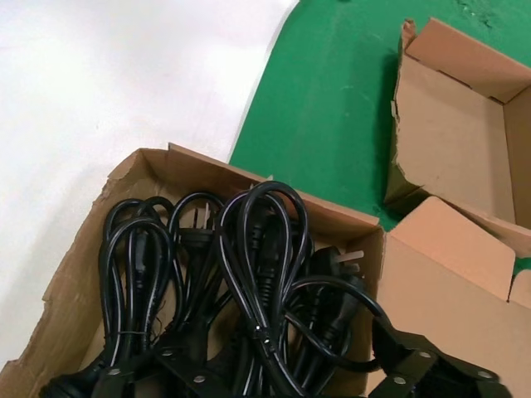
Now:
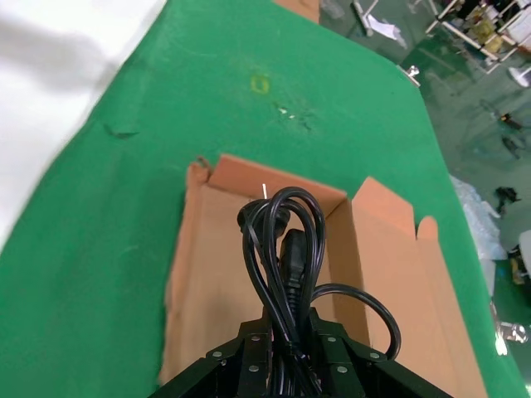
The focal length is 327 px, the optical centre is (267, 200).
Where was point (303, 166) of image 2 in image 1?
hidden
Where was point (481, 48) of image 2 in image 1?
out of view
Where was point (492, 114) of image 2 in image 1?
out of view
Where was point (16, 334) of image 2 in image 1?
[282, 120]
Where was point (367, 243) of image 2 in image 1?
out of view
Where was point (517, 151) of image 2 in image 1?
out of view
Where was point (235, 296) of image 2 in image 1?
[427, 142]
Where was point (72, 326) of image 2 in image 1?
[315, 126]
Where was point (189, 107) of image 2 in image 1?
out of view
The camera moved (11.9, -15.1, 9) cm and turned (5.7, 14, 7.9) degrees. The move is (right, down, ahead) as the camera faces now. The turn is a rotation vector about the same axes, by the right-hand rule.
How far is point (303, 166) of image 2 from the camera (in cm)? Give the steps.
In image 1: hidden, so can't triangulate
Depth by eye ≈ 49.5 cm
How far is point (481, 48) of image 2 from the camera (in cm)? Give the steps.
In image 1: out of view, so can't triangulate
Depth by eye ≈ 375.9 cm
